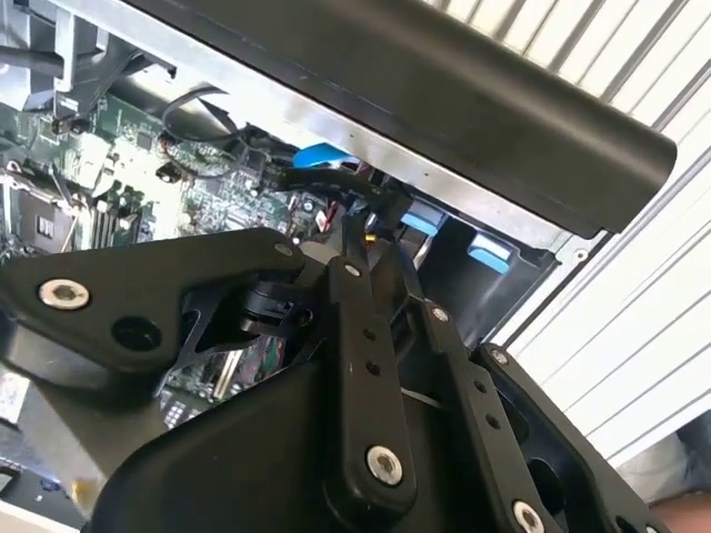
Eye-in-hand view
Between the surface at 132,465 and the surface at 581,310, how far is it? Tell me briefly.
About 38 cm, straight-line.

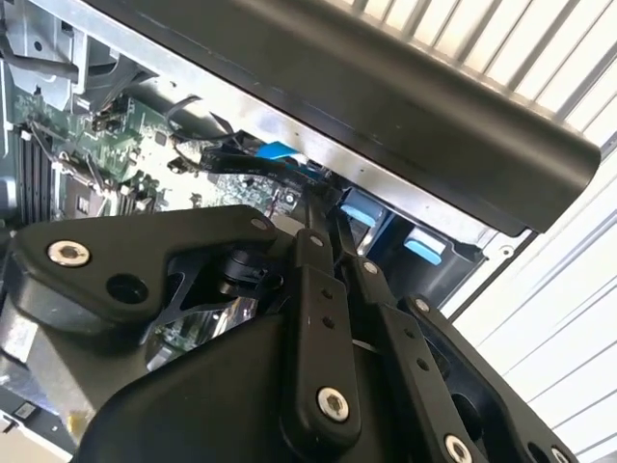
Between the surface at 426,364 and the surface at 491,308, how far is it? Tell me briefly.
About 31 cm, straight-line.

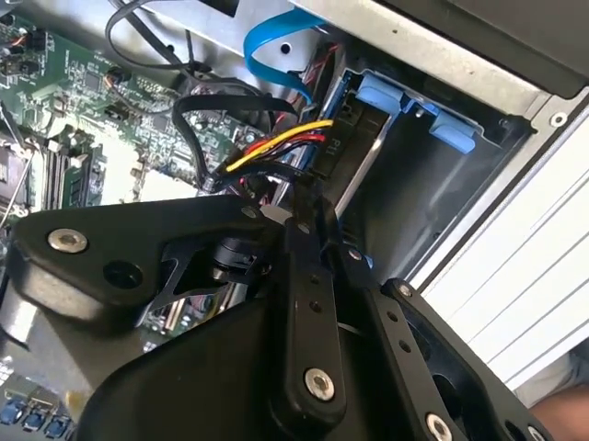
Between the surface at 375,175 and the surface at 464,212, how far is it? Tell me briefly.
About 16 cm, straight-line.

